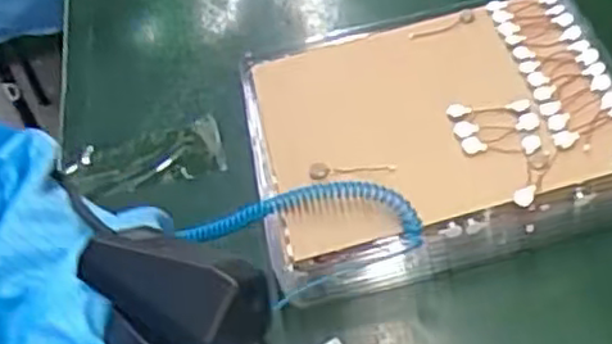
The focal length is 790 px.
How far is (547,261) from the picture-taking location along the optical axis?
0.415 meters

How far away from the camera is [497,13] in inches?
19.41

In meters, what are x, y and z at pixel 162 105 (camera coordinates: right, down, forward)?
(-0.097, -0.046, 0.567)

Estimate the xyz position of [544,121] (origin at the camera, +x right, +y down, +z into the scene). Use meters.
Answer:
(0.133, -0.028, 0.427)

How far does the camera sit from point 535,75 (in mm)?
451

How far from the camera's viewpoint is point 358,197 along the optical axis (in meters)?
0.418

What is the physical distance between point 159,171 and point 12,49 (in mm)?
702

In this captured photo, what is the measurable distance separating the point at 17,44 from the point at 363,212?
84.0cm

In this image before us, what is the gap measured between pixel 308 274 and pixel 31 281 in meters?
0.133

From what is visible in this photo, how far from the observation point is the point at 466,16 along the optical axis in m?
0.498

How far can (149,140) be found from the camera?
537 millimetres

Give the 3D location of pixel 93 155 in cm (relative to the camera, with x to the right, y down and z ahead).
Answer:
(-13.4, -1.0, 53.5)

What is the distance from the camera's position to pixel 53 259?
13.02 inches

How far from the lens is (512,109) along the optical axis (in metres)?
0.438

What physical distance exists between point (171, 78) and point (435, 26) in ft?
0.644

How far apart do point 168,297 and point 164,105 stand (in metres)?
0.299

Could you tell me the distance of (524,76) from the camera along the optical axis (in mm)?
453
